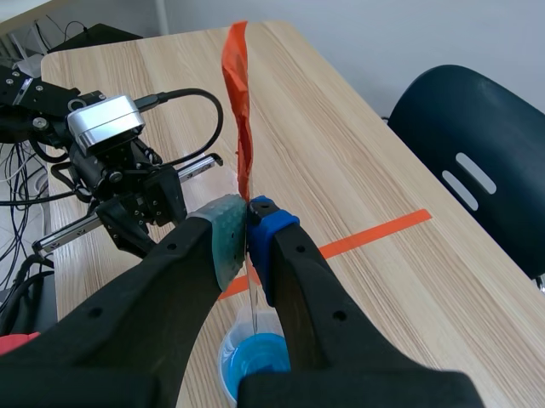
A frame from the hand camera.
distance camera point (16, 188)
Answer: 134.9 cm
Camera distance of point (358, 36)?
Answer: 98.1 cm
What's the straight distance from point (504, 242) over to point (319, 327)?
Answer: 75.3 cm
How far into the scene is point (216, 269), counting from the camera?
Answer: 10.5 cm
